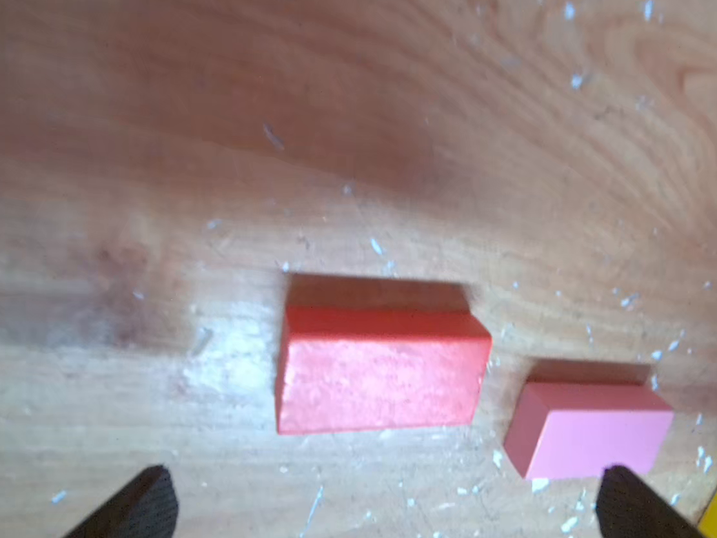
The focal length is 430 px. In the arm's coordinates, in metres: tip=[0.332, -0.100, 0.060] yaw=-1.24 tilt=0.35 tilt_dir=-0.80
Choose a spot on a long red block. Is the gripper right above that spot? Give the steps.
Long red block: pixel (374, 369)
Going straight down, the gripper lands at: (352, 404)
Gap right in the picture ~ 0.007 m
Gap up in the picture ~ 0.009 m
Picture right, in the arm's axes = (cos(yaw), sin(yaw)) = (cos(-1.24), sin(-1.24)) = (0.325, -0.946)
Picture up, in the arm's axes = (-sin(yaw), cos(yaw)) = (0.946, 0.325)
Move = gap right * picture right + gap up * picture up = 0.007 * (0.325, -0.946) + 0.009 * (0.946, 0.325) = (0.011, -0.004) m
Goal = tip + move = (0.332, -0.100) + (0.011, -0.004) = (0.343, -0.104) m
Distance to move = sqrt(0.011**2 + (-0.004)**2) = 0.012 m
Lined up (within 0.02 m)? 0.012 < 0.02, so yes
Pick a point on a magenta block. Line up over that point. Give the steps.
Magenta block: pixel (581, 427)
Going straight down, the gripper lands at: (352, 404)
Gap right in the picture ~ 0.081 m
Gap up in the picture ~ -0.027 m
Picture right, in the arm's axes = (cos(yaw), sin(yaw)) = (cos(-1.24), sin(-1.24)) = (0.325, -0.946)
Picture up, in the arm's axes = (-sin(yaw), cos(yaw)) = (0.946, 0.325)
Move = gap right * picture right + gap up * picture up = 0.081 * (0.325, -0.946) + (-0.027) * (0.946, 0.325) = (0.001, -0.085) m
Goal = tip + move = (0.332, -0.100) + (0.001, -0.085) = (0.333, -0.185) m
Distance to move = sqrt(0.001**2 + (-0.085)**2) = 0.085 m
Lined up before moving (within 0.02 m)? 0.085 >= 0.02, so no
